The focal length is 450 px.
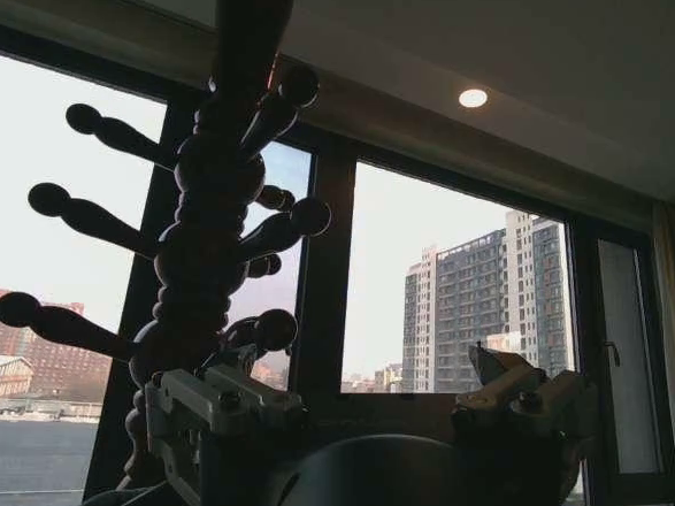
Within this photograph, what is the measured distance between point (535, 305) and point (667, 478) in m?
0.96

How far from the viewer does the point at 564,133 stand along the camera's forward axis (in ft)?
4.70

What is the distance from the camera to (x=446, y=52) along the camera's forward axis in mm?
1108

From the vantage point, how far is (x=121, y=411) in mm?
1164

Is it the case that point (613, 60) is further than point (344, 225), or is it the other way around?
point (344, 225)

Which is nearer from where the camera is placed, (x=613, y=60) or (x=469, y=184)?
(x=613, y=60)

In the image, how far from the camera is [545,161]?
5.815ft

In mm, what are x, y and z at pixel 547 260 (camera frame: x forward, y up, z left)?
(1862, -31, -884)

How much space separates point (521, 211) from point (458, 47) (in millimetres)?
966

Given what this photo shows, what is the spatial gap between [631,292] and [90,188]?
222.6 cm

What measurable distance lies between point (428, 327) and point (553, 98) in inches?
32.22

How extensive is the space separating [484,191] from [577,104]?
1.841 ft

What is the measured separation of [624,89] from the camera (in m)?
1.17

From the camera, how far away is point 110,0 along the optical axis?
4.036ft

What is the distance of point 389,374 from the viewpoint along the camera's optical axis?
4.815 feet

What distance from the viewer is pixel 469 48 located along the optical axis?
3.555ft

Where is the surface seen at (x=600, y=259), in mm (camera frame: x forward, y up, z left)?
(1998, -28, -1193)

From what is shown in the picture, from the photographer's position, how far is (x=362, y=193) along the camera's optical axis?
61.45 inches

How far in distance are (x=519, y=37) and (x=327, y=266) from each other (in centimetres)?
82.3

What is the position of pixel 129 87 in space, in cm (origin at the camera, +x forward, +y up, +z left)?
(132.9, 49.2, 61.9)

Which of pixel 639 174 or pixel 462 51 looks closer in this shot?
pixel 462 51
